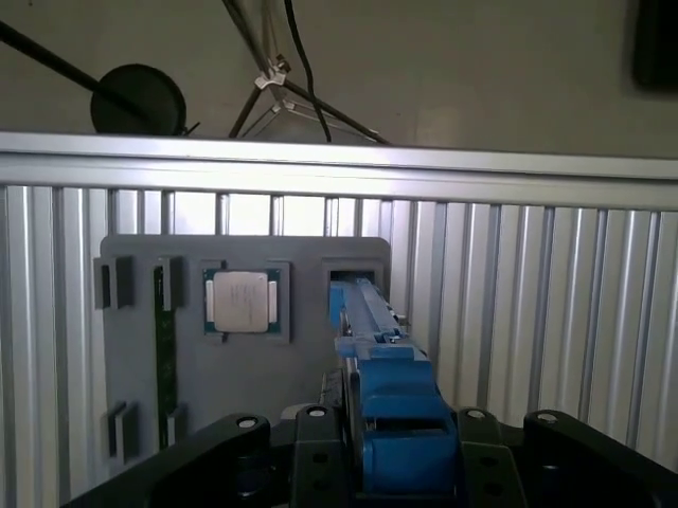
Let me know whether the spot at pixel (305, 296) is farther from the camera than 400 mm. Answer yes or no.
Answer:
No
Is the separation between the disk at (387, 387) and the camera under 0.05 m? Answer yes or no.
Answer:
No
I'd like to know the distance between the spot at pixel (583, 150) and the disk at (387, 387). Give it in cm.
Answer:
124.7
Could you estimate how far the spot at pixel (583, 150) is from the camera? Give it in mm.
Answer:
1125
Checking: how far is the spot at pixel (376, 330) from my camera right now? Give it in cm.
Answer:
15.3
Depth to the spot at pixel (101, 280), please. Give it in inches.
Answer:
10.9
